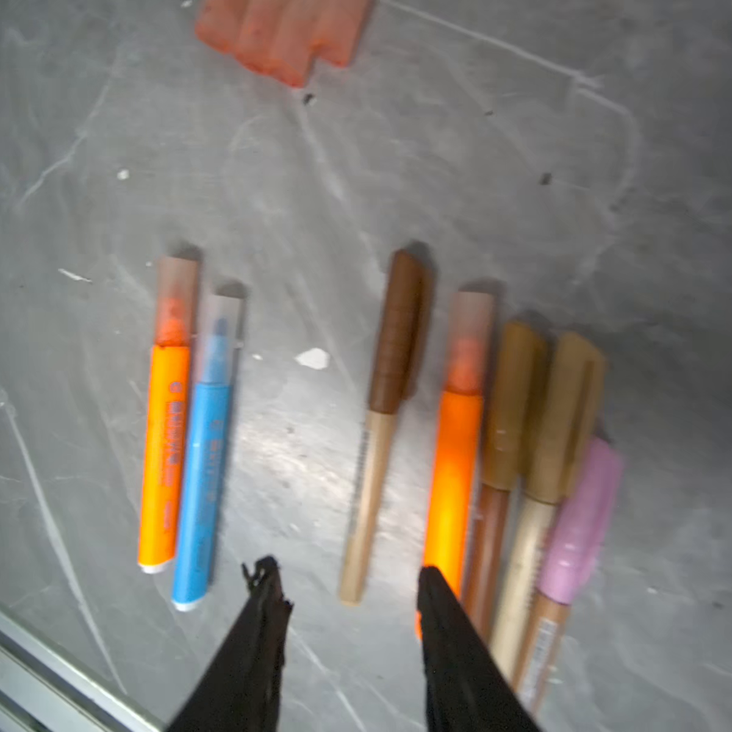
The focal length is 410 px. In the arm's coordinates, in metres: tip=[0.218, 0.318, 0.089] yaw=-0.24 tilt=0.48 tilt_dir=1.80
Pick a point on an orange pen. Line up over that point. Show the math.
Orange pen: at (164, 456)
Going straight down, the gripper lands at: (382, 485)
Error right in the picture: about -0.095 m
Error up in the picture: about 0.006 m
Picture right, in the arm's axes = (cos(yaw), sin(yaw)) = (cos(-0.24), sin(-0.24)) = (0.971, -0.238)
Picture up, in the arm's axes = (-sin(yaw), cos(yaw)) = (0.238, 0.971)
Move = error right * picture right + error up * picture up = -0.095 * (0.971, -0.238) + 0.006 * (0.238, 0.971) = (-0.091, 0.028) m
New position = tip + move = (0.218, 0.318) + (-0.091, 0.028) = (0.127, 0.346) m
Length of the move = sqrt((-0.091)^2 + 0.028^2) = 0.095 m
Lined up before moving (within 0.02 m)? 0.095 >= 0.02, so no
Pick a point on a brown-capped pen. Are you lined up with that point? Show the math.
Brown-capped pen: at (382, 412)
Going straight down, the gripper lands at: (382, 485)
Error right in the picture: about 0.000 m
Error up in the picture: about 0.028 m
Picture right, in the arm's axes = (cos(yaw), sin(yaw)) = (cos(-0.24), sin(-0.24)) = (0.971, -0.238)
Picture up, in the arm's axes = (-sin(yaw), cos(yaw)) = (0.238, 0.971)
Move = error right * picture right + error up * picture up = 0.000 * (0.971, -0.238) + 0.028 * (0.238, 0.971) = (0.007, 0.027) m
New position = tip + move = (0.218, 0.318) + (0.007, 0.027) = (0.225, 0.345) m
Length of the move = sqrt(0.007^2 + 0.027^2) = 0.028 m
Lined up (within 0.02 m)? 0.028 >= 0.02, so no
